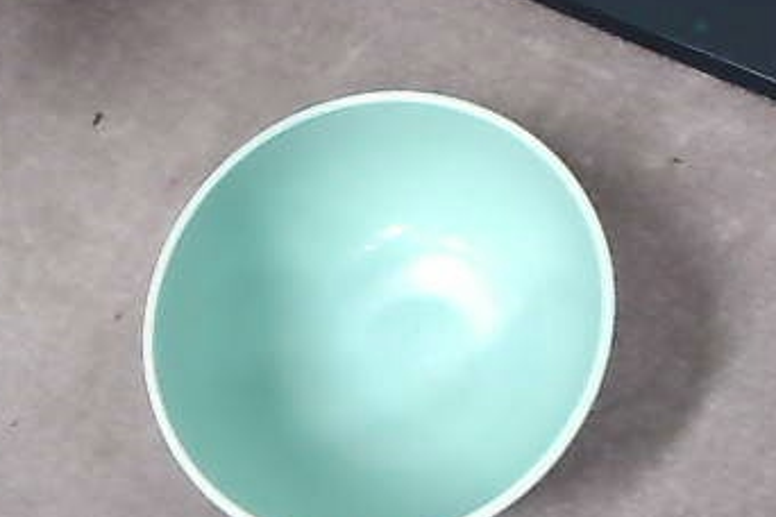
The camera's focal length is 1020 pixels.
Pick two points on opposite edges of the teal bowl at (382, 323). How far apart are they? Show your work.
True size ≈ 11.4 cm
Edge pixels: (146, 323), (613, 323)
Size in the image = 613 − 146 = 467 px
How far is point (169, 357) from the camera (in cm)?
26.3
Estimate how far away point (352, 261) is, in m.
0.304
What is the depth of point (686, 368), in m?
0.277
